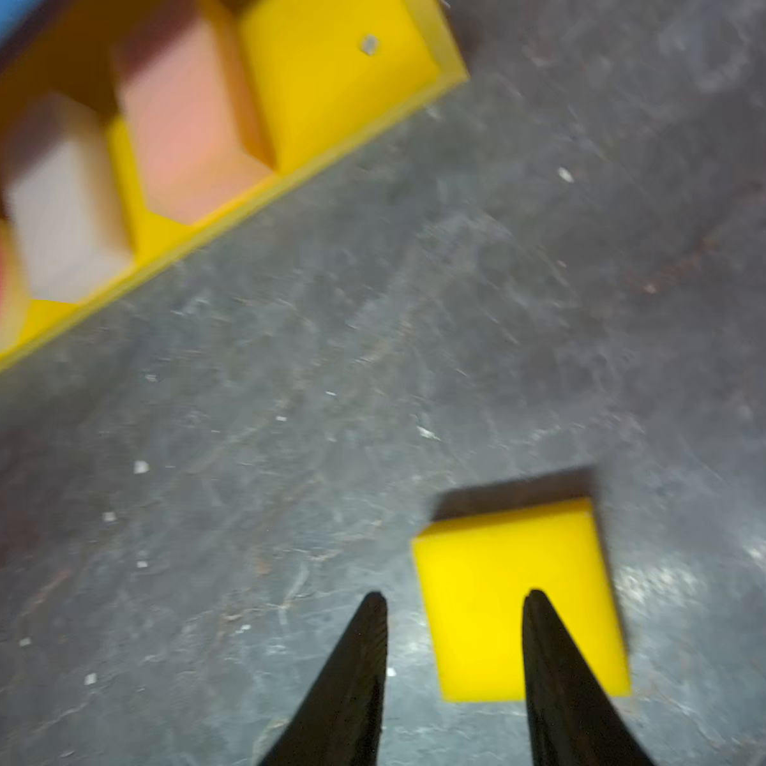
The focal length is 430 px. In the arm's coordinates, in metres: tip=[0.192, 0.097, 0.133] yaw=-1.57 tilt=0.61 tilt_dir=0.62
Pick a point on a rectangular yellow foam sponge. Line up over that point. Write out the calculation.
Rectangular yellow foam sponge: at (488, 556)
Spot straight below the gripper: (539, 485)
Offset right in the image ≈ -0.019 m
Offset up in the image ≈ -0.026 m
Image right, in the arm's axes = (cos(yaw), sin(yaw)) = (cos(-1.57), sin(-1.57)) = (0.001, -1.000)
Image up, in the arm's axes = (-sin(yaw), cos(yaw)) = (1.000, 0.001)
Move = offset right × image right + offset up × image up = -0.019 × (0.001, -1.000) + (-0.026) × (1.000, 0.001) = (-0.026, 0.019) m
Goal = tip + move = (0.192, 0.097) + (-0.026, 0.019) = (0.166, 0.116) m
Length of the move = √((-0.026)² + 0.019²) = 0.032 m
Lined up already (within 0.02 m)? 0.032 ≥ 0.02, so no
